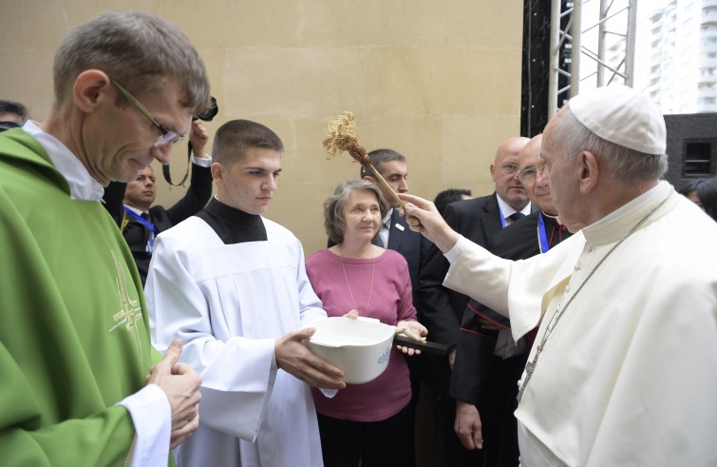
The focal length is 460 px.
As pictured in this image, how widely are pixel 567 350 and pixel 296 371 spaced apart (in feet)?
3.46

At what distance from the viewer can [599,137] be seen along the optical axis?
153 cm

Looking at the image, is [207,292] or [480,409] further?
[480,409]

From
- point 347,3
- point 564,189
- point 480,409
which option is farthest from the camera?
point 347,3

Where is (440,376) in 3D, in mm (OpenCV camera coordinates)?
(562, 980, 3197)

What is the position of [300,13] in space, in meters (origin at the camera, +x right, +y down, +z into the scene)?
(-0.59, -2.22, 4.71)

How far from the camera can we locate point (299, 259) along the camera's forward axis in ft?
8.65

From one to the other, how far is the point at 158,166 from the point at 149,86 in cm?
401

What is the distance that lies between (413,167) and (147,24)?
3772 millimetres

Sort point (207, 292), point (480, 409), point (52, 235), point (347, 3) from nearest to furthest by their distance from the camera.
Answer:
1. point (52, 235)
2. point (207, 292)
3. point (480, 409)
4. point (347, 3)

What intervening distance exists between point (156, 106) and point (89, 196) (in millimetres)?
325

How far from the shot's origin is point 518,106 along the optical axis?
4.70m

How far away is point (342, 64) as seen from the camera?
473cm

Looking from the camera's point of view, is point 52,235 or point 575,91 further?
point 575,91

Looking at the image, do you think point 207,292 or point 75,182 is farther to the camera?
point 207,292

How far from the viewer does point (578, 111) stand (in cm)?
161

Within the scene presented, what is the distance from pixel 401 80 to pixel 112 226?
3805 mm

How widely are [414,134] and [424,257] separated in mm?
1657

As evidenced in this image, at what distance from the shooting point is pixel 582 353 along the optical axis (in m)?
1.49

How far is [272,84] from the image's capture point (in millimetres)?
4750

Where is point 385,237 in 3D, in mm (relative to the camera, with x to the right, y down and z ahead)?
(212, 30, 3705)

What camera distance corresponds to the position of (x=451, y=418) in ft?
10.4

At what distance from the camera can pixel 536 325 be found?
2.04 meters
